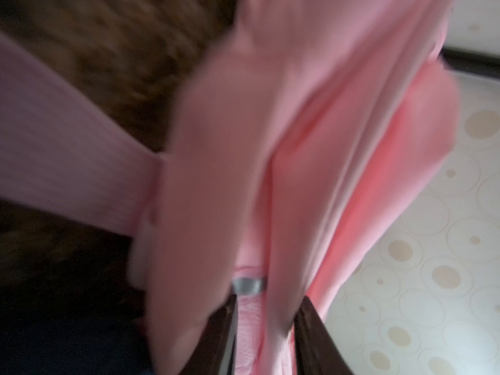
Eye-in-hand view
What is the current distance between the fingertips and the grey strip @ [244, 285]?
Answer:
1.3cm
